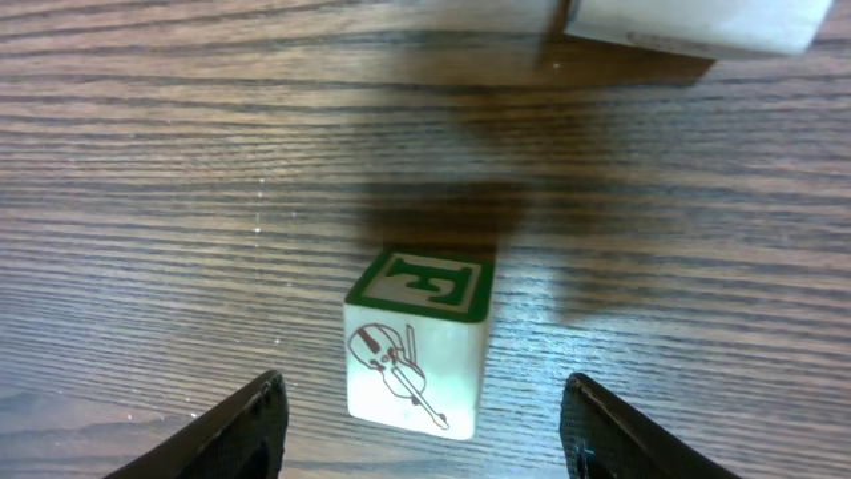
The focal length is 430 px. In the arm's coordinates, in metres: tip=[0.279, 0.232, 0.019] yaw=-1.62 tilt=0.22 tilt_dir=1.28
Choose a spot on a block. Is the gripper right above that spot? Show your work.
Block: at (418, 300)
Spot straight below the gripper: (420, 396)
Offset right in the picture ~ -0.002 m
Offset up in the picture ~ 0.022 m
Picture right, in the arm's axes = (cos(yaw), sin(yaw)) = (cos(-1.62), sin(-1.62)) = (-0.049, -0.999)
Picture up, in the arm's axes = (-sin(yaw), cos(yaw)) = (0.999, -0.049)
Move = offset right * picture right + offset up * picture up = -0.002 * (-0.049, -0.999) + 0.022 * (0.999, -0.049) = (0.022, 0.001) m
Goal = tip + move = (0.279, 0.232) + (0.022, 0.001) = (0.301, 0.233) m
Length of the move = sqrt(0.022**2 + 0.001**2) = 0.022 m
Lined up (within 0.02 m)? 0.022 >= 0.02, so no
